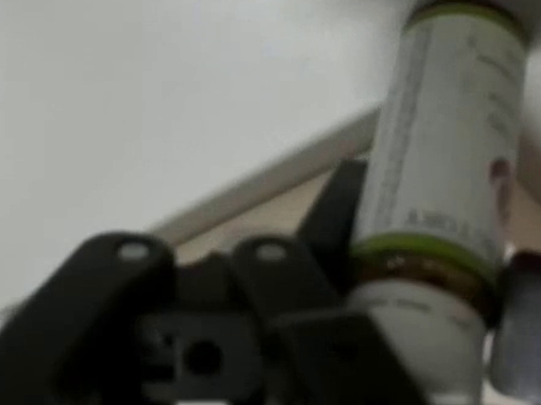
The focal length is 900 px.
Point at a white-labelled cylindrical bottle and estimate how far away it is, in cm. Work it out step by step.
Pixel: (447, 124)
Edge pixels: (364, 185), (507, 210)
Apparent size = sqrt((507 - 364)^2 + (210 - 185)^2) = 145 px
Actual size ≈ 2.2 cm
Depth = focal length * actual size / apparent size = 900 * 2.2 / 145 = 13.7 cm
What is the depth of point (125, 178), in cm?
23.1
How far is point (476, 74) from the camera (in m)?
0.155
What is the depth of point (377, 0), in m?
0.176
